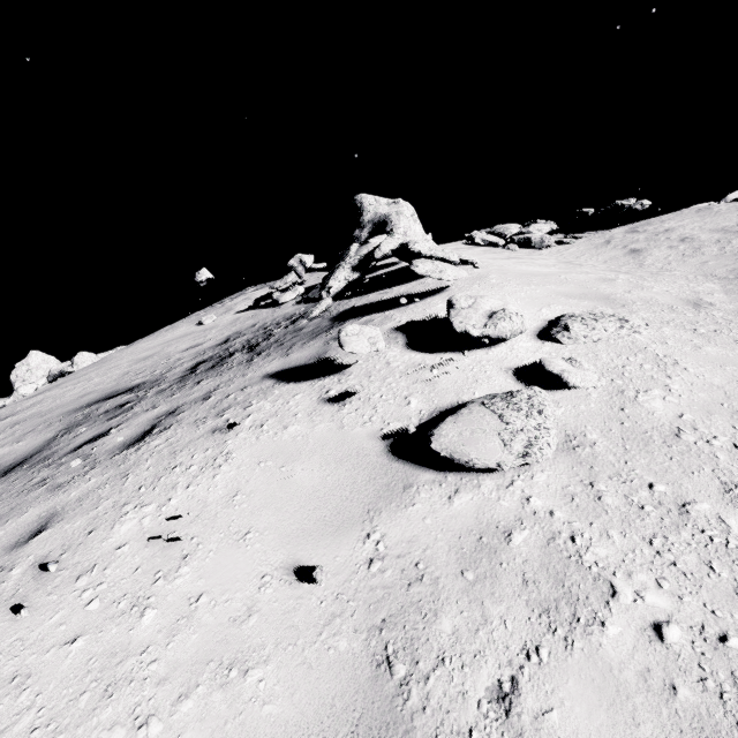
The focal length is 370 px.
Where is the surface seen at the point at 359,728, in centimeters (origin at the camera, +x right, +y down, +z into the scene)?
(-4, 135, 138)

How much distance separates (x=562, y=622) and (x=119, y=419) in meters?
5.63

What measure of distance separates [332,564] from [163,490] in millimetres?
1676

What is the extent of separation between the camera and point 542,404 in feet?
9.30

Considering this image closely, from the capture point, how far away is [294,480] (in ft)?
9.26

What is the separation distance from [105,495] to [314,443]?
1782mm

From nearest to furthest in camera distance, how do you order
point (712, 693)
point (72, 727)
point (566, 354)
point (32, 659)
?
point (712, 693), point (72, 727), point (32, 659), point (566, 354)

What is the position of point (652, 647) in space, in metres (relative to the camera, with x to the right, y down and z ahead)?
(1.12, 1.10, 1.46)

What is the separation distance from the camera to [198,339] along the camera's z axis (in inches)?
366

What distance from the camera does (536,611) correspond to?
1.66 m

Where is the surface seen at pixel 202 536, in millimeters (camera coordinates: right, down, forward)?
(-1126, 1134, 2494)

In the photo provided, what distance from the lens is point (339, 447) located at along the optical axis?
10.1ft

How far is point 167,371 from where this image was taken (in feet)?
23.0

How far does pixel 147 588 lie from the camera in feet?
7.20

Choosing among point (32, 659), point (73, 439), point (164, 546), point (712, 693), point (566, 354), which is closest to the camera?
point (712, 693)

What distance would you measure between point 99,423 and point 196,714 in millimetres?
4985

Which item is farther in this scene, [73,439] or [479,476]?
[73,439]

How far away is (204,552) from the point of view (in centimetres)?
238

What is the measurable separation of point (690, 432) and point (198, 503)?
3.59m

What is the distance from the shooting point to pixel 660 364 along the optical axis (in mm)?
3359

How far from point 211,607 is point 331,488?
996 millimetres

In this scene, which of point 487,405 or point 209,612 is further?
point 487,405

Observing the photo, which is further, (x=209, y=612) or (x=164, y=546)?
(x=164, y=546)
